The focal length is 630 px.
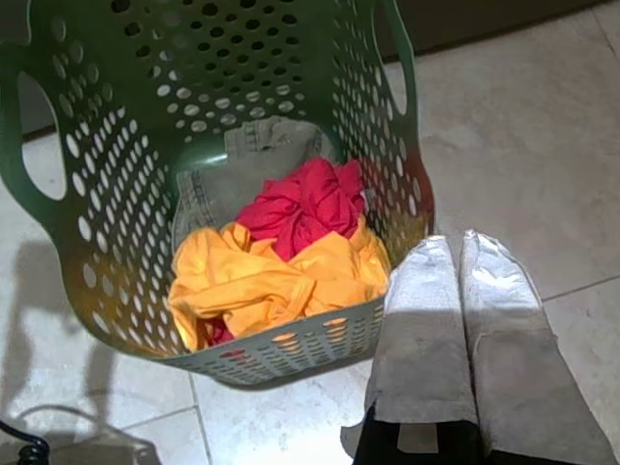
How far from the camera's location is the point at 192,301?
632mm

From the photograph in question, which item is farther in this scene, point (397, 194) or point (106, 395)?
point (106, 395)

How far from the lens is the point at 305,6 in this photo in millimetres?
705

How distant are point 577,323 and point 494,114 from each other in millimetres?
310

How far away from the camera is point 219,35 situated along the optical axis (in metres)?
0.734

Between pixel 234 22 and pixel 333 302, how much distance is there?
32.4 centimetres

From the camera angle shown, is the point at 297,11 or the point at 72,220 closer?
the point at 72,220

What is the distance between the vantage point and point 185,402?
75.3 centimetres

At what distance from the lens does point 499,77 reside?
0.883 metres

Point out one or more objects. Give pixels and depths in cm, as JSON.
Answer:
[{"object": "basket", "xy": [98, 190], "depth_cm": 59.3}, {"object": "laundry", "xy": [255, 282], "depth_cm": 61.3}]

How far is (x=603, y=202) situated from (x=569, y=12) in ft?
1.001

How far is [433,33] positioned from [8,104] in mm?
568

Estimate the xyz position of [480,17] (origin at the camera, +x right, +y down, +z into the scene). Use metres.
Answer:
(0.232, -0.292, 0.856)

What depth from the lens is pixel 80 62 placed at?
0.647 metres

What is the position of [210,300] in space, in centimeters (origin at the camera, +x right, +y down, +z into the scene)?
(-9.2, 6.5, 62.4)

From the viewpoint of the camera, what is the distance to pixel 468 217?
2.650 ft

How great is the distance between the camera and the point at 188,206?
780 mm
